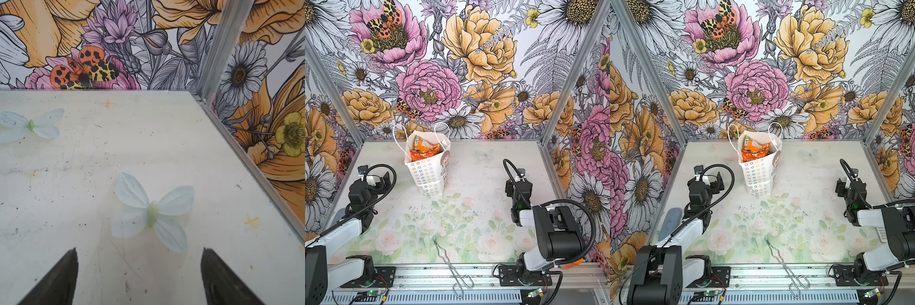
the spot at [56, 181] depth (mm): 208
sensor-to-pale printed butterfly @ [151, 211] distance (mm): 202
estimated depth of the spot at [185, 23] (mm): 385
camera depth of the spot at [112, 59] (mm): 388
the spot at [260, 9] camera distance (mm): 344
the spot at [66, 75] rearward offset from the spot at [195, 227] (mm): 184
